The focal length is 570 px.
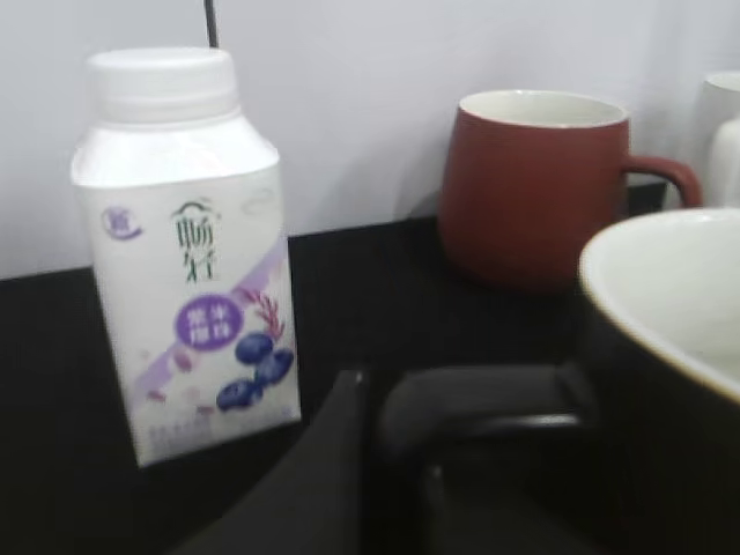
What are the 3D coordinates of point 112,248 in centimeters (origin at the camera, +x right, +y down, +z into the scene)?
(-6.8, -0.3, 15.2)

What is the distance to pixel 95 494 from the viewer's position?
16.7 centimetres

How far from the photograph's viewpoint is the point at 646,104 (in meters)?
0.397

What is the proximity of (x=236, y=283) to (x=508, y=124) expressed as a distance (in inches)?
5.66

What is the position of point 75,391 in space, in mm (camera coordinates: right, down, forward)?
(-106, 48, 207)

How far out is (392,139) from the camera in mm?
334

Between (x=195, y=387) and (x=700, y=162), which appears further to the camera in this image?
(x=700, y=162)

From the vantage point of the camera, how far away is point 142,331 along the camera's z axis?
16.2cm

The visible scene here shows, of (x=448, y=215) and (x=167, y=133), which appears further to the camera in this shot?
(x=448, y=215)

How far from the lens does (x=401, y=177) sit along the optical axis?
34.7 centimetres

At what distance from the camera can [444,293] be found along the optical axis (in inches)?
10.69

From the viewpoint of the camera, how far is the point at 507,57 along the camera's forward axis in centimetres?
34.0

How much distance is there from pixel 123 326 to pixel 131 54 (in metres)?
0.078

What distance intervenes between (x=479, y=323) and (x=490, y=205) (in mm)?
54

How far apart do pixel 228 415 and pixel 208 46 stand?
0.183m

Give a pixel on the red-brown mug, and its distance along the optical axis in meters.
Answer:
[537,186], 0.249 meters

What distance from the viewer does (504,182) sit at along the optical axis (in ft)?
0.835

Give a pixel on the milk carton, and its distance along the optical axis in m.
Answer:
[186, 253], 0.158 m

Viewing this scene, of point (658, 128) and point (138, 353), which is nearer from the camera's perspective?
point (138, 353)
